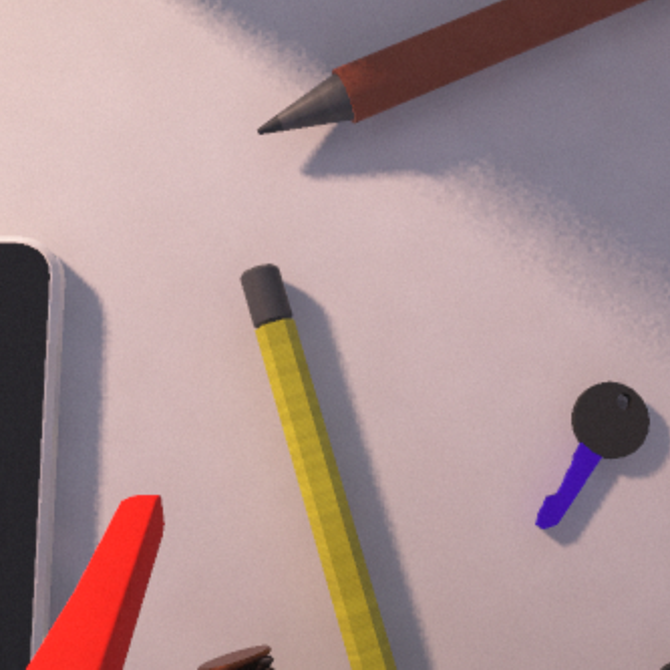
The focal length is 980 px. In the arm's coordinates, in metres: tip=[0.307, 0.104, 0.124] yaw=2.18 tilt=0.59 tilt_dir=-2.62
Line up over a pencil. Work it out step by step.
Pencil: pixel (316, 471)
Where the gripper would land: (383, 494)
Gap right in the image ≈ -0.016 m
Gap up in the image ≈ 0.005 m
Image right, in the arm's axes = (cos(yaw), sin(yaw)) = (cos(2.18), sin(2.18)) = (-0.572, 0.820)
Image up, in the arm's axes = (-sin(yaw), cos(yaw)) = (-0.820, -0.572)
Move = gap right * image right + gap up * image up = -0.016 * (-0.572, 0.820) + 0.005 * (-0.820, -0.572) = (0.005, -0.016) m
New position = tip + move = (0.307, 0.104) + (0.005, -0.016) = (0.312, 0.088) m
Length of the move = sqrt(0.005^2 + (-0.016)^2) = 0.017 m
Lined up to begin with (within 0.02 m)? 0.017 < 0.02, so yes
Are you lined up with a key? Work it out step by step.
Key: pixel (596, 441)
Where the gripper would land: (383, 494)
Gap right in the image ≈ 0.053 m
Gap up in the image ≈ 0.011 m
Image right, in the arm's axes = (cos(yaw), sin(yaw)) = (cos(2.18), sin(2.18)) = (-0.572, 0.820)
Image up, in the arm's axes = (-sin(yaw), cos(yaw)) = (-0.820, -0.572)
Move = gap right * image right + gap up * image up = 0.053 * (-0.572, 0.820) + 0.011 * (-0.820, -0.572) = (-0.039, 0.037) m
New position = tip + move = (0.307, 0.104) + (-0.039, 0.037) = (0.268, 0.141) m
Length of the move = sqrt((-0.039)^2 + 0.037^2) = 0.054 m
Lined up (within 0.02 m)? 0.054 >= 0.02, so no
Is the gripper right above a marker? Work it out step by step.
Marker: pixel (524, 21)
Where the gripper would land: (383, 494)
Gap right in the image ≈ 0.038 m
Gap up in the image ≈ 0.117 m
Image right, in the arm's axes = (cos(yaw), sin(yaw)) = (cos(2.18), sin(2.18)) = (-0.572, 0.820)
Image up, in the arm's axes = (-sin(yaw), cos(yaw)) = (-0.820, -0.572)
Move = gap right * image right + gap up * image up = 0.038 * (-0.572, 0.820) + 0.117 * (-0.820, -0.572) = (-0.118, -0.036) m
New position = tip + move = (0.307, 0.104) + (-0.118, -0.036) = (0.189, 0.068) m
Length of the move = sqrt((-0.118)^2 + (-0.036)^2) = 0.123 m
Lined up (within 0.02 m)? 0.123 >= 0.02, so no
